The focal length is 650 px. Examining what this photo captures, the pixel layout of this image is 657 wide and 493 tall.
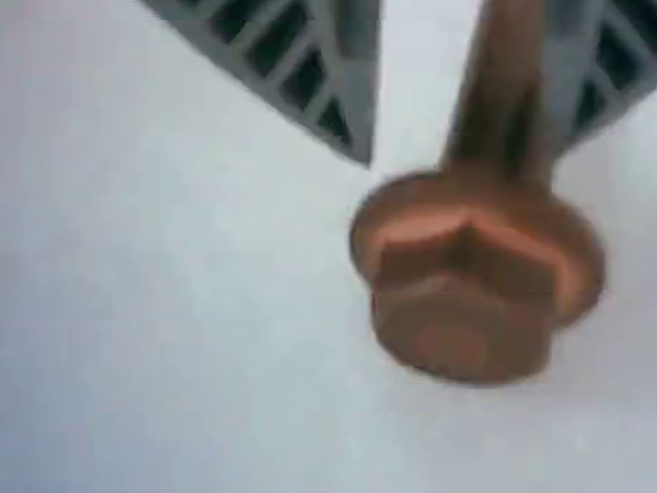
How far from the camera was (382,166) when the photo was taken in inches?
5.26

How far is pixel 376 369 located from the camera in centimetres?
16.3

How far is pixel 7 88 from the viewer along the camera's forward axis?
0.132 metres

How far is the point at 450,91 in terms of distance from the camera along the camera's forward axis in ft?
0.411

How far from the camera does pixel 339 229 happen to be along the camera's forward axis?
14.4cm

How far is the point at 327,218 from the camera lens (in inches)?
5.62

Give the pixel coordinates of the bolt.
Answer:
(476,276)

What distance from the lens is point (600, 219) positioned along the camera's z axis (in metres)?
0.140

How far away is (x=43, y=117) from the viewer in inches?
5.31
